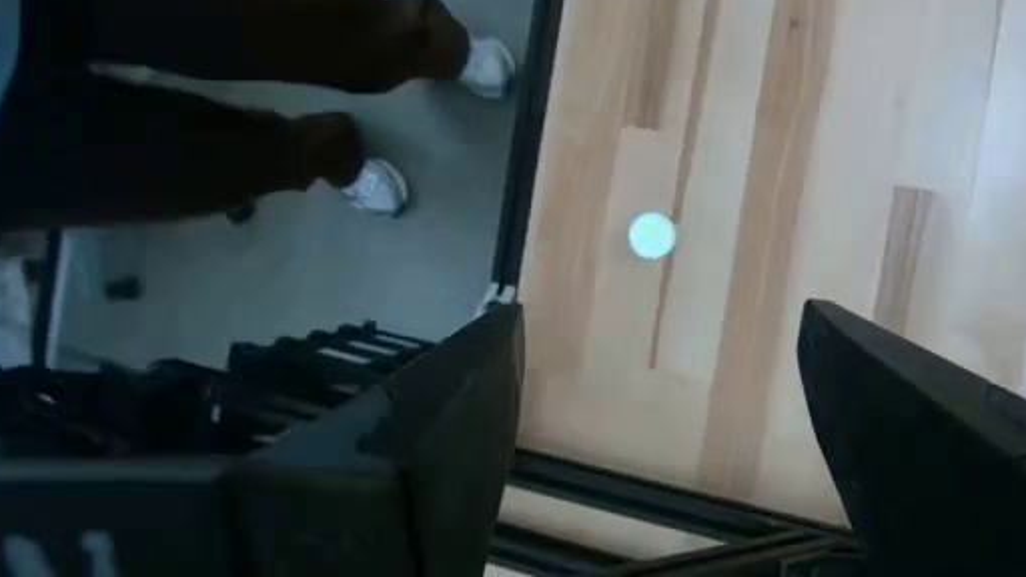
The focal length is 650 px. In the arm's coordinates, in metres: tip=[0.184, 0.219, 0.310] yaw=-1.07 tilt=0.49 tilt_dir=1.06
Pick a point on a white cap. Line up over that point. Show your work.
White cap: pixel (650, 235)
Spot straight below the gripper: (755, 272)
Offset right in the picture ≈ -0.055 m
Offset up in the picture ≈ 0.022 m
Picture right, in the arm's axes = (cos(yaw), sin(yaw)) = (cos(-1.07), sin(-1.07)) = (0.480, -0.877)
Picture up, in the arm's axes = (-sin(yaw), cos(yaw)) = (0.877, 0.480)
Move = offset right · picture right + offset up · picture up = -0.055 · (0.480, -0.877) + 0.022 · (0.877, 0.480) = (-0.007, 0.059) m
Goal = tip + move = (0.184, 0.219) + (-0.007, 0.059) = (0.177, 0.278) m
Length of the move = √((-0.007)² + 0.059²) = 0.059 m
Already lined up (within 0.02 m)? 0.059 ≥ 0.02, so no
